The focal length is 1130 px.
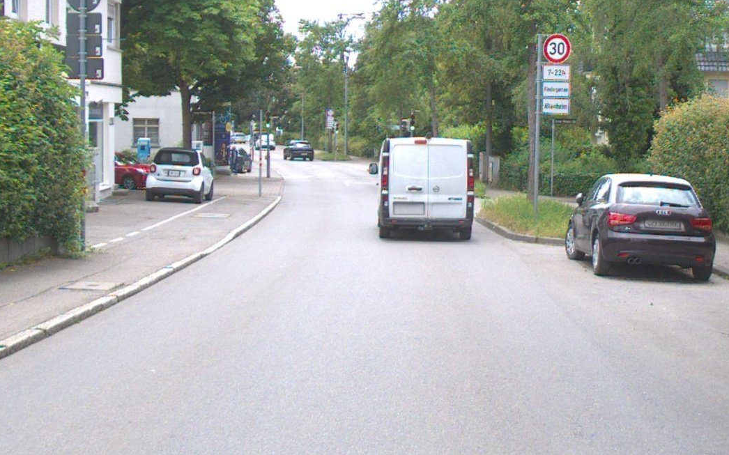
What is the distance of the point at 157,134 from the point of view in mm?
65692

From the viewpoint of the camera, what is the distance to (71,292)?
13.2 metres

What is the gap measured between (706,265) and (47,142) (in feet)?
30.0

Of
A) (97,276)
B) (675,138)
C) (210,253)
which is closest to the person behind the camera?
(97,276)

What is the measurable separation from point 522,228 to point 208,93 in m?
34.5

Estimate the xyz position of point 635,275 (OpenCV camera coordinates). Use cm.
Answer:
(387, 66, 1587)

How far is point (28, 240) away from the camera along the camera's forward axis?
15.7 meters

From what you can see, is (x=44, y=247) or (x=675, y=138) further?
(x=675, y=138)

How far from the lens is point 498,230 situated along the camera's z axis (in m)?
24.8

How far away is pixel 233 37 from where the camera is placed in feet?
136

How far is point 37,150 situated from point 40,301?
3356mm

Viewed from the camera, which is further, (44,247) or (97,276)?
(44,247)

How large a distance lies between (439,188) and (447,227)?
0.80m

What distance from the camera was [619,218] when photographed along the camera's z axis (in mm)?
15516

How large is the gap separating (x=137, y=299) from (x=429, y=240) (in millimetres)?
9277

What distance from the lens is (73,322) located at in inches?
441

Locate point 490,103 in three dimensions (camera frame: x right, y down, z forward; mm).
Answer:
(6037, -5670, 53563)

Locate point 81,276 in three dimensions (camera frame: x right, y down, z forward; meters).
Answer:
(-3.61, 0.59, 14.87)

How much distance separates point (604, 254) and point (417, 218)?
608cm

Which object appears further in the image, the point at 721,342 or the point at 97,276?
the point at 97,276

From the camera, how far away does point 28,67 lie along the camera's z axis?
50.8 ft

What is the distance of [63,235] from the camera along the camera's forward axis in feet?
55.9

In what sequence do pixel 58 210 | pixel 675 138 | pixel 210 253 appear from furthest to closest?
pixel 675 138, pixel 210 253, pixel 58 210
